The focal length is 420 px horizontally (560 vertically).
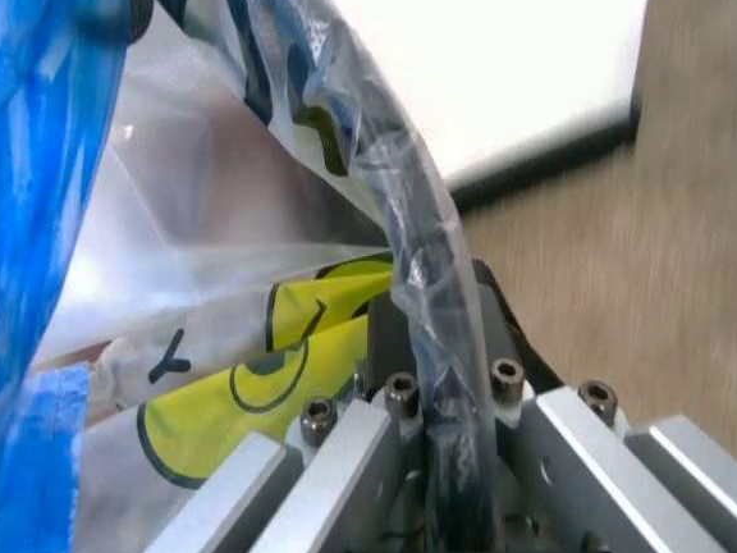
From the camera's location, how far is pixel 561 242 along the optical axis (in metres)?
0.477

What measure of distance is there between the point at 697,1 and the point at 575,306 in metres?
0.459

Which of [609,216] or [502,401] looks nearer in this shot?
[502,401]

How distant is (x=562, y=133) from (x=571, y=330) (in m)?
0.170

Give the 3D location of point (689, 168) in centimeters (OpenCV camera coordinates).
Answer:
(38.2, -9.7, 48.3)

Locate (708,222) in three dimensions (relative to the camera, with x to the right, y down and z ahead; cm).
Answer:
(37.5, -4.5, 44.6)

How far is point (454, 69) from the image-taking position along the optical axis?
40.6 centimetres

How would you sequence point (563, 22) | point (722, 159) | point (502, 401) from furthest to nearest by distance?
point (722, 159), point (563, 22), point (502, 401)

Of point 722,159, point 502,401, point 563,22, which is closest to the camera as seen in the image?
point 502,401

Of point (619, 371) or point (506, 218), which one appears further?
point (506, 218)

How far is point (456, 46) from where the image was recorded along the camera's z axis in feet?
1.291

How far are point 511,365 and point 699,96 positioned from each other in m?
0.618

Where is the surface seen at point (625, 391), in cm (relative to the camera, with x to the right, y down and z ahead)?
(24.6, 8.2, 39.2)

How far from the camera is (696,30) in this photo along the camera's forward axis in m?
0.579

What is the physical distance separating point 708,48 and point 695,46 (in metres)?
0.015

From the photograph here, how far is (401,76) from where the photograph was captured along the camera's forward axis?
40.3 cm

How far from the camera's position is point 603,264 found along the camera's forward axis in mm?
454

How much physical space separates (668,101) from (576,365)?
0.327 metres

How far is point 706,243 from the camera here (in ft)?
1.429

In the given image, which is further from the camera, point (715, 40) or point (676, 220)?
point (715, 40)

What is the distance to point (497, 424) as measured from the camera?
0.089 metres

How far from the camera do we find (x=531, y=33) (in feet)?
1.300

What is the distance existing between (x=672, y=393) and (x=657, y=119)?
0.950 ft
